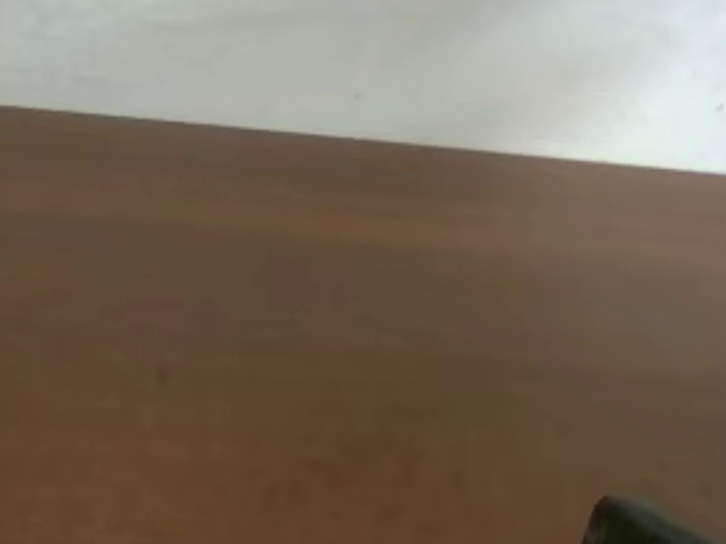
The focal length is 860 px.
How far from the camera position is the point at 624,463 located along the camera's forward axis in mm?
393

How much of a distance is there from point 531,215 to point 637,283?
83 millimetres

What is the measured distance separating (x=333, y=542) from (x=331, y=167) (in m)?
0.32

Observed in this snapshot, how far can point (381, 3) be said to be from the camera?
0.59 meters

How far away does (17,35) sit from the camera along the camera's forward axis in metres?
0.56

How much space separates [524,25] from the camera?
0.62 meters

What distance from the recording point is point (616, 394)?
1.427 ft

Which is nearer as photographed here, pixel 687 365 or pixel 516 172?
pixel 687 365

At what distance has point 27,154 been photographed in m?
0.52

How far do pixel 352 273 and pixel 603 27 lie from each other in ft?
0.94

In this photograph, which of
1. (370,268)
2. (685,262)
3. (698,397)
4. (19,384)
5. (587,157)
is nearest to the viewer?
(19,384)

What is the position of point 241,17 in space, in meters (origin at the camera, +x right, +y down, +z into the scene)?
(-0.083, -0.176, 0.580)

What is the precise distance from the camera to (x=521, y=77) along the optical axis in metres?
0.64

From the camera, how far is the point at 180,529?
0.30 m

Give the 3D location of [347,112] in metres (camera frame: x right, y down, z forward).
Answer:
(-0.013, -0.117, 0.632)

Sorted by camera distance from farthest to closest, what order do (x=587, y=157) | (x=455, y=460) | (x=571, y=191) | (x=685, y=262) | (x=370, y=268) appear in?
(x=587, y=157), (x=571, y=191), (x=685, y=262), (x=370, y=268), (x=455, y=460)

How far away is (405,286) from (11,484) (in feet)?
0.80

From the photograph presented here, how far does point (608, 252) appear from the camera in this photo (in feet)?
1.84

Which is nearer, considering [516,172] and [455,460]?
[455,460]

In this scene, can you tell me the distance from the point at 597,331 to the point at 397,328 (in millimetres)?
110

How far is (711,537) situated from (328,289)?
199mm

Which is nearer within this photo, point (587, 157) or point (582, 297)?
point (582, 297)

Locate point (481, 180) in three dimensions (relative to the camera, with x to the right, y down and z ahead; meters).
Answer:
(0.078, -0.063, 0.615)
